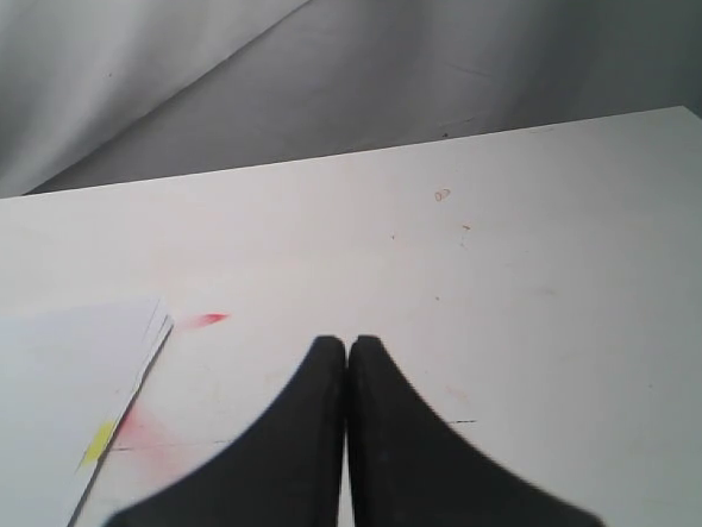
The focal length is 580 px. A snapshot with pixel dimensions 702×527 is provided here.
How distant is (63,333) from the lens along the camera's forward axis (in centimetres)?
46.4

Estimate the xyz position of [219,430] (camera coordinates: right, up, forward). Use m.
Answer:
(-0.080, -0.101, 0.361)

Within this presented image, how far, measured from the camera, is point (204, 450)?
34.9 centimetres

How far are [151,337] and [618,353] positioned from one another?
12.67 inches

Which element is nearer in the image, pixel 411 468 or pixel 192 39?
pixel 411 468

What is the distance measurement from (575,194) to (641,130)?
0.16 m

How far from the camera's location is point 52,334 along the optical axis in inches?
18.29

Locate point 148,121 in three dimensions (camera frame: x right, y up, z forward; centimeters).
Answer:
(-33.3, 23.3, 95.4)

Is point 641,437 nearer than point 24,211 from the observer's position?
Yes

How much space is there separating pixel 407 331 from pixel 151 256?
0.899 ft

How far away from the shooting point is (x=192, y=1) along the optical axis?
0.85m

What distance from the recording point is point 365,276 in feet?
1.55

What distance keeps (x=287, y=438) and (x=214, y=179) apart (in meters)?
0.64

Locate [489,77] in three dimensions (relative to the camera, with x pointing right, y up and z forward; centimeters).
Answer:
(21.7, 29.2, 92.1)

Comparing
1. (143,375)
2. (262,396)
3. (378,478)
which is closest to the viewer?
(378,478)

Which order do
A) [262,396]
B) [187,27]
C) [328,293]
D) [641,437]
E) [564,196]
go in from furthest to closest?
1. [187,27]
2. [564,196]
3. [328,293]
4. [262,396]
5. [641,437]

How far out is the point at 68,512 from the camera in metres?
0.32

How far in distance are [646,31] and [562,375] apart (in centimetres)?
73.0

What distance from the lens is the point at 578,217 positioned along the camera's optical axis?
497 mm

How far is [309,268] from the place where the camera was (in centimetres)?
49.5

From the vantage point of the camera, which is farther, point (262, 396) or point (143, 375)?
point (143, 375)

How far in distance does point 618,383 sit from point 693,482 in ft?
0.22

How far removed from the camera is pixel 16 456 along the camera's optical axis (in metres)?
0.36
